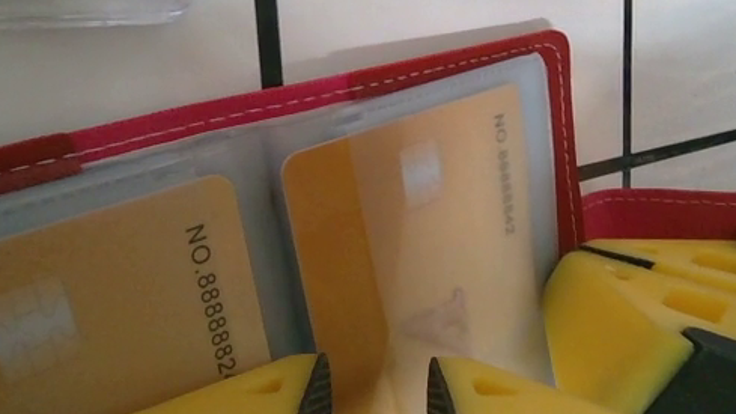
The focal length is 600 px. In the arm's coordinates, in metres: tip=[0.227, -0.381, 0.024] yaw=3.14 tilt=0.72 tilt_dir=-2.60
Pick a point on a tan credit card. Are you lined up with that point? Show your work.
Tan credit card: pixel (410, 214)
Spot straight below the gripper: (359, 371)
Offset right in the image ≈ 0.011 m
Offset up in the image ≈ 0.025 m
Image right, in the arm's axes = (cos(yaw), sin(yaw)) = (cos(3.14), sin(3.14)) = (-1.000, 0.002)
Image up, in the arm's axes = (-sin(yaw), cos(yaw)) = (-0.002, -1.000)
Move = offset right × image right + offset up × image up = 0.011 × (-1.000, 0.002) + 0.025 × (-0.002, -1.000) = (-0.011, -0.025) m
Target = tip + move = (0.227, -0.381) + (-0.011, -0.025) = (0.216, -0.406) m
Length of the move = √((-0.011)² + (-0.025)²) = 0.027 m
Lined up (within 0.02 m)? 0.027 ≥ 0.02, so no
